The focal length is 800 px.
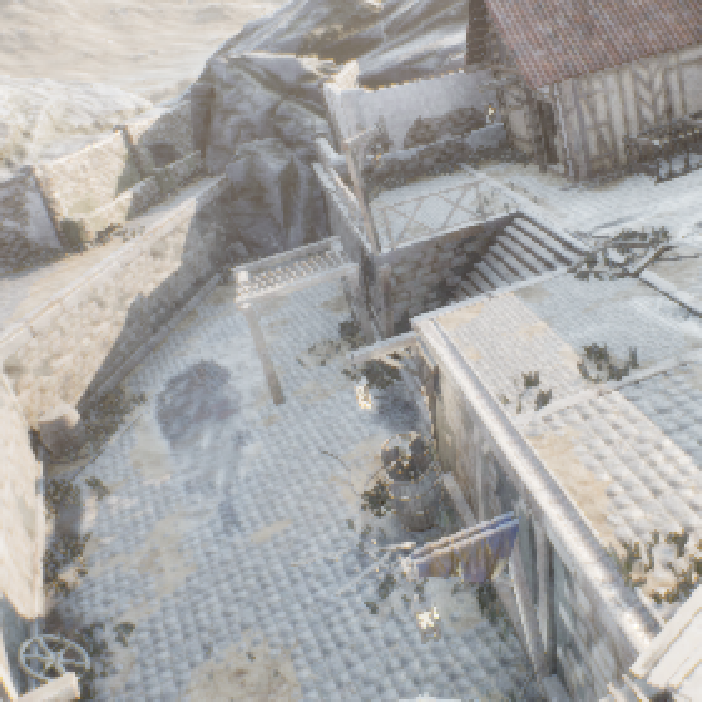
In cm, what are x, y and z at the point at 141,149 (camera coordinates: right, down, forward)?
(-870, -870, 3428)

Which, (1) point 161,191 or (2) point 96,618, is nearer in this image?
(2) point 96,618

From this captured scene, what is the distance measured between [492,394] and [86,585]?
9.68 m

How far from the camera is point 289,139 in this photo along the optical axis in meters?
33.3

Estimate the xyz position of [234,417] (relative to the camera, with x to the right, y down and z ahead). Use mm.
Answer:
(-2952, 1602, 22125)

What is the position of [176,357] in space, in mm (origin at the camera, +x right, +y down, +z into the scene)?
(-5475, 16, 26998)

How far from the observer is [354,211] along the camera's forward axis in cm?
2230

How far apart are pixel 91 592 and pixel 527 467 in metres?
10.2

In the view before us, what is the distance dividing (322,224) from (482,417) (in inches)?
860

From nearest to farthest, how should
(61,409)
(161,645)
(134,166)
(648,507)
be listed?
(648,507)
(161,645)
(61,409)
(134,166)

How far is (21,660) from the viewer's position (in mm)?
14780

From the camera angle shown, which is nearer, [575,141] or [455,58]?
[575,141]

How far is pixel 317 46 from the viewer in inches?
1540

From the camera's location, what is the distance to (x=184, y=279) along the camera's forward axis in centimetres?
3059

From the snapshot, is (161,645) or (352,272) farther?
(352,272)

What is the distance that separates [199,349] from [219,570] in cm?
1150

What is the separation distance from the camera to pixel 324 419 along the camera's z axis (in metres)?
20.6

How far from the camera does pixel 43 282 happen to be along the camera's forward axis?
26.8 meters

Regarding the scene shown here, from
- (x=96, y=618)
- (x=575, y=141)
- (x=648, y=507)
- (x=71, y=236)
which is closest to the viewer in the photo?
(x=648, y=507)

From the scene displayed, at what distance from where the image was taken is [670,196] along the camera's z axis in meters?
18.4

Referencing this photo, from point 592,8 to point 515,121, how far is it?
16.0 feet

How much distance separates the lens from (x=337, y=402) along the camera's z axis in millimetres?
21213

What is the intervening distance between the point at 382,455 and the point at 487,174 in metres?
11.4
